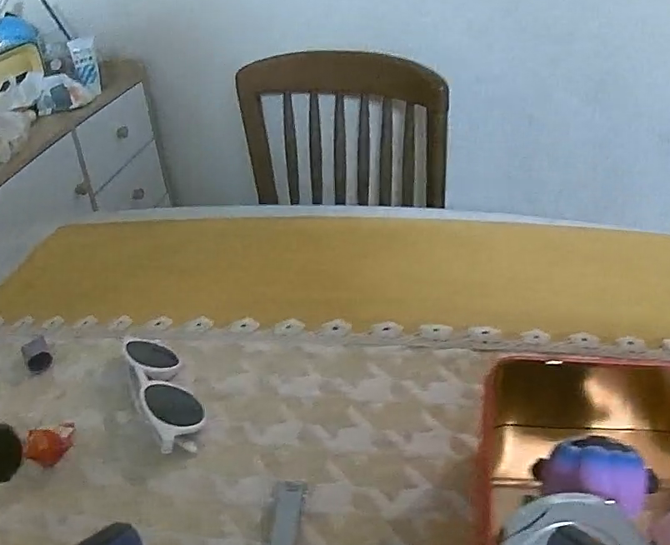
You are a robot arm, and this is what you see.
For the purple toy at [598, 472] and the red wrapper at [50, 445], whose distance to the camera is larger?
(A) the red wrapper (B) the purple toy
A
depth of the metal nail clipper at [283, 527]
(A) 73.4 cm (B) 29.2 cm (C) 46.3 cm
B
is the camera less than 200 cm away from the cluttered white dresser at [61, 152]
(A) Yes (B) No
A
Between the wooden chair at [344, 131] and the yellow runner at [361, 277], which is nearer the lens?
(A) the wooden chair (B) the yellow runner
B
Could you estimate how far the surface at [212, 275] is from the camera?
(A) 191.3 cm (B) 51.4 cm (C) 368.9 cm (D) 99.2 cm
B
Can you tell how far the surface at [207, 24] is from the camera?
(A) 215.2 cm (B) 115.2 cm (C) 61.7 cm (D) 33.0 cm
B
Please compare the purple cap at [37, 353] and the surface at [23, 161] and say which is nearer to the camera.
(A) the purple cap at [37, 353] (B) the surface at [23, 161]
A
